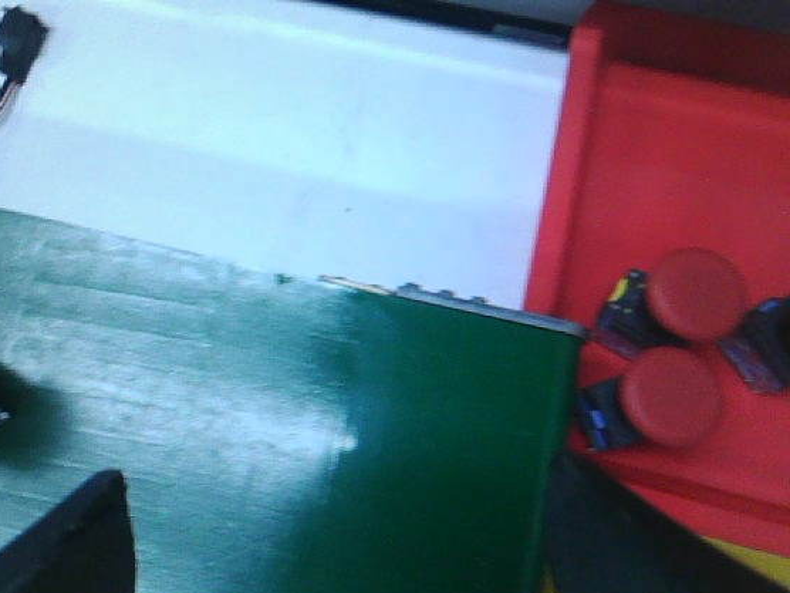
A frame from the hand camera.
<question>State whether the small black plug @ x=20, y=34 appears left or right of the gripper.</question>
<answer>left</answer>
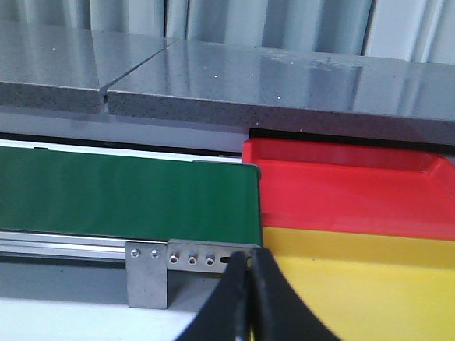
<question>State whether the yellow tray @ x=413, y=303 appears left or right of the gripper.</question>
<answer>right</answer>
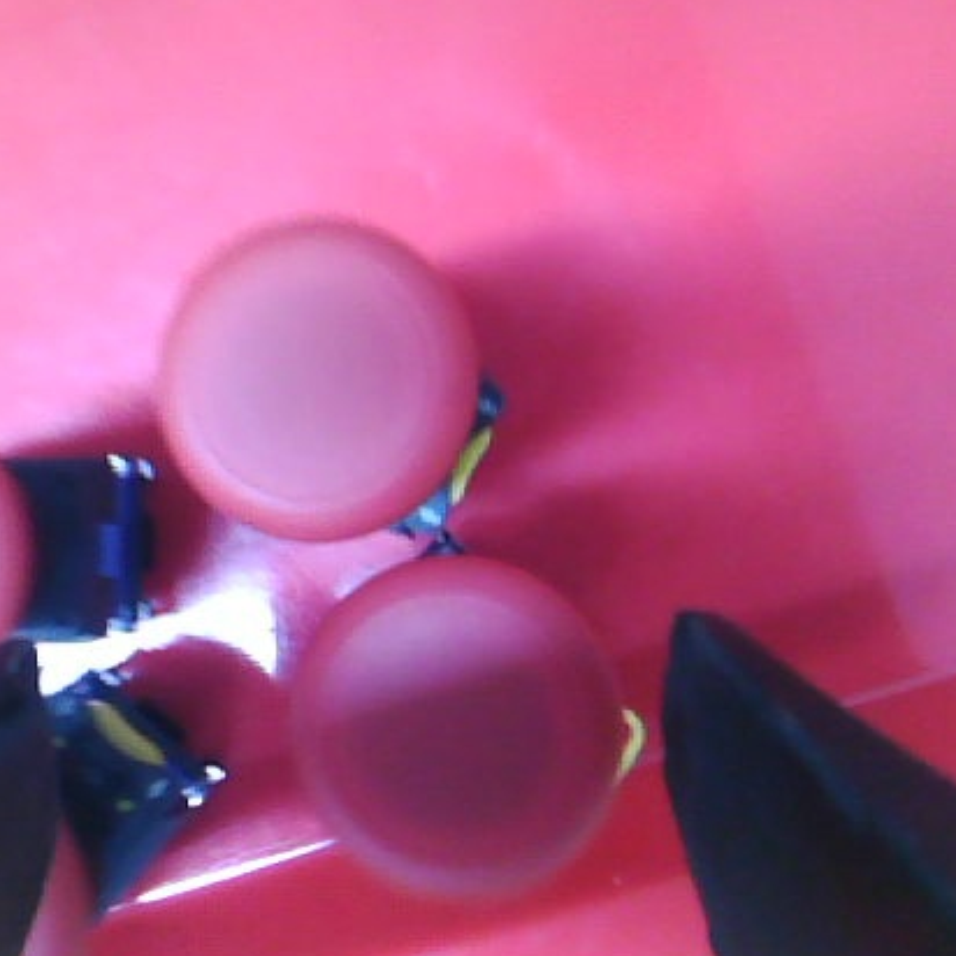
<question>State whether the red tray @ x=736, y=147 appears left or right of the gripper.</question>
<answer>right</answer>
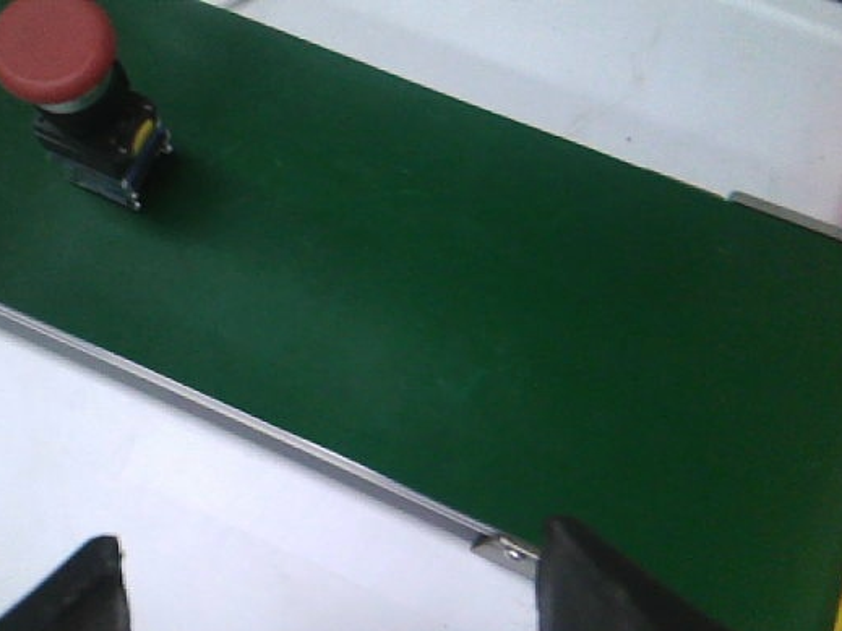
<question>State whether the red button @ x=49, y=47 appears left or right of the gripper.</question>
<answer>left</answer>
